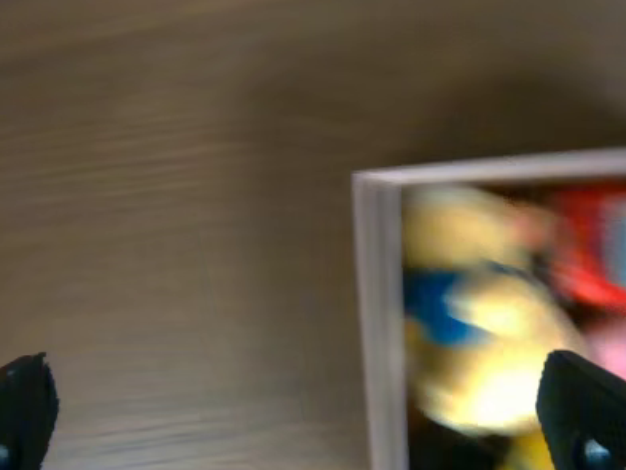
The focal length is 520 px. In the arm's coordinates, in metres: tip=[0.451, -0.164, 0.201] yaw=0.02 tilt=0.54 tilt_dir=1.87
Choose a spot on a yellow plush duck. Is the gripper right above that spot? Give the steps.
Yellow plush duck: pixel (488, 324)
Spot straight below the gripper: (359, 280)
Gap right in the picture ≈ 0.061 m
Gap up in the picture ≈ -0.012 m
Picture right, in the arm's axes = (cos(yaw), sin(yaw)) = (cos(0.02), sin(0.02)) = (1.000, 0.020)
Picture up, in the arm's axes = (-sin(yaw), cos(yaw)) = (-0.020, 1.000)
Move = gap right × picture right + gap up × picture up = 0.061 × (1.000, 0.020) + (-0.012) × (-0.020, 1.000) = (0.061, -0.011) m
Target = tip + move = (0.451, -0.164) + (0.061, -0.011) = (0.512, -0.175) m
Length of the move = √(0.061² + (-0.011)²) = 0.062 m
Lined up (within 0.02 m)? 0.062 ≥ 0.02, so no
